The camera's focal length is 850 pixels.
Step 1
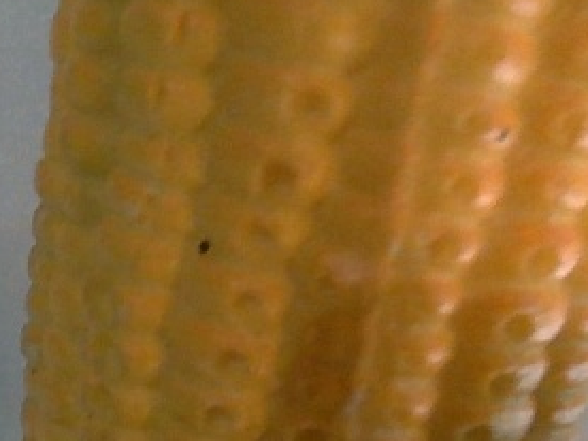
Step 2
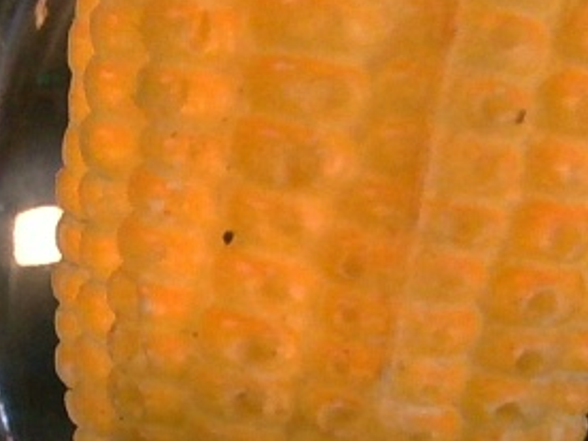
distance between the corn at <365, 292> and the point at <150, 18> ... 25 millimeters.
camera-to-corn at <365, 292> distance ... 61 millimeters.
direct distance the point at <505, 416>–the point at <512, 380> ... 3 millimeters.
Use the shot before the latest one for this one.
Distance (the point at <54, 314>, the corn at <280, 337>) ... 19 millimeters.
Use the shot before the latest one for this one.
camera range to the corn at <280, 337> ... 58 millimeters.
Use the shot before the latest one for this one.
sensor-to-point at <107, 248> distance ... 61 millimeters.
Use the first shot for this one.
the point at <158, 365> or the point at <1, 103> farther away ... The point at <1, 103>.
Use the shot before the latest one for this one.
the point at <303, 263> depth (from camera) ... 57 millimeters.
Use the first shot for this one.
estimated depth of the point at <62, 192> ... 64 millimeters.
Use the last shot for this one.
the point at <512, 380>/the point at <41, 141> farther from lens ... The point at <41, 141>.
